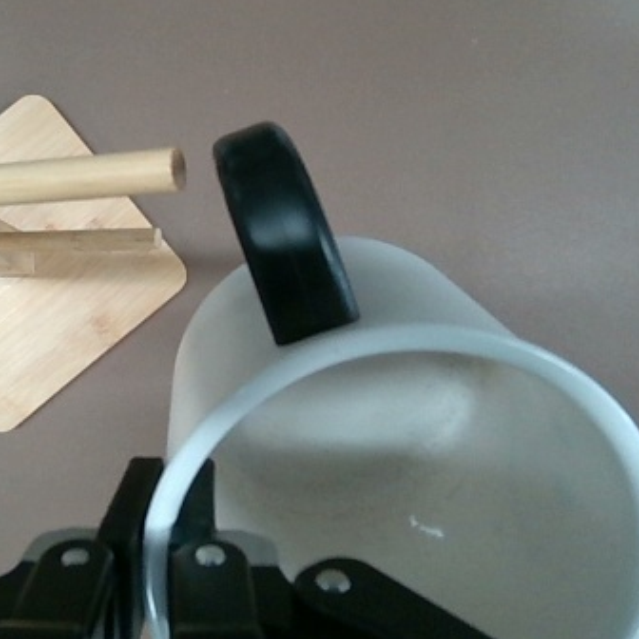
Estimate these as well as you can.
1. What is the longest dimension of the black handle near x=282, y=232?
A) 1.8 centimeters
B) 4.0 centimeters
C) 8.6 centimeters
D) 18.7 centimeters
B)
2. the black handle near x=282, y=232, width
1.6 centimeters
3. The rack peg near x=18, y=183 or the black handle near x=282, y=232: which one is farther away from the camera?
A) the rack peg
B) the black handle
A)
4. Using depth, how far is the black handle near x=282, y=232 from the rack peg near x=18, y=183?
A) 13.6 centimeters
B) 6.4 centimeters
B)
